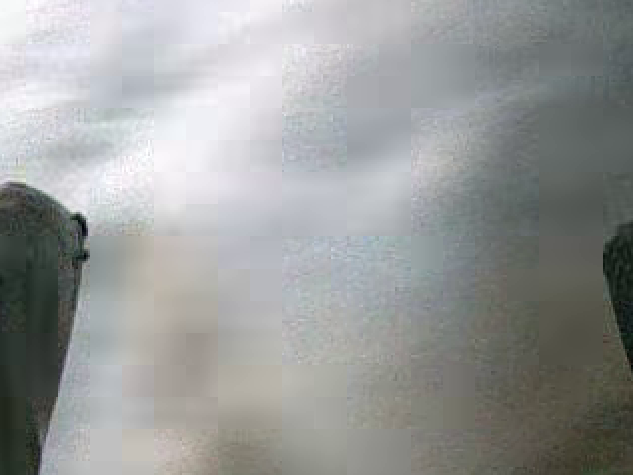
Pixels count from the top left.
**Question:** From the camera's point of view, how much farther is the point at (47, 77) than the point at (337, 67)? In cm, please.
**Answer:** 2.2

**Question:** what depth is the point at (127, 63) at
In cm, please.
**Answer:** 13.5

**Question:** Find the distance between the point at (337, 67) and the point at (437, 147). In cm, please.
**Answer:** 1.9

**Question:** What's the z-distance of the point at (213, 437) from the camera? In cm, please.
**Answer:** 11.7

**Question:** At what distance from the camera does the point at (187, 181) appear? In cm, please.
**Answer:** 12.1

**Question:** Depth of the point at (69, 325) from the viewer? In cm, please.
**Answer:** 10.0

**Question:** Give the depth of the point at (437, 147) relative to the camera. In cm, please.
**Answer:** 11.5

